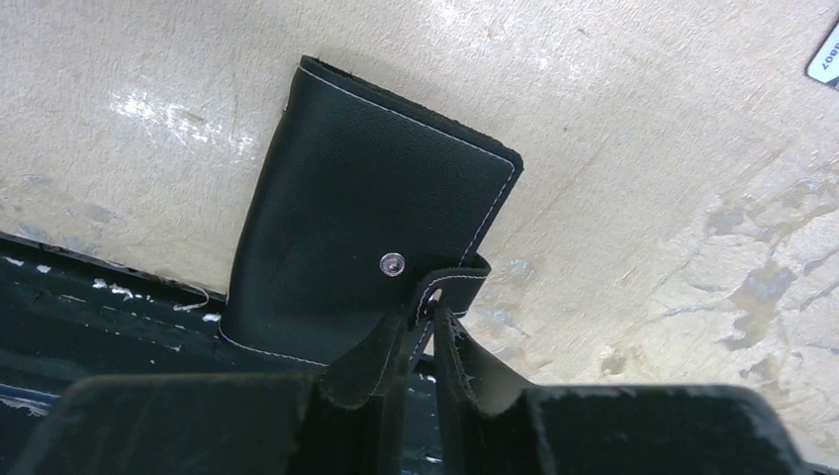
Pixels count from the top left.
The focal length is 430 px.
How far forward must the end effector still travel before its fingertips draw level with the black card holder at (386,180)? 27 mm.
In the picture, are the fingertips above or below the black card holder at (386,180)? Below.
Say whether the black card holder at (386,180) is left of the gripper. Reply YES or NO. YES.
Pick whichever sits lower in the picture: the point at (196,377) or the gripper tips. The point at (196,377).
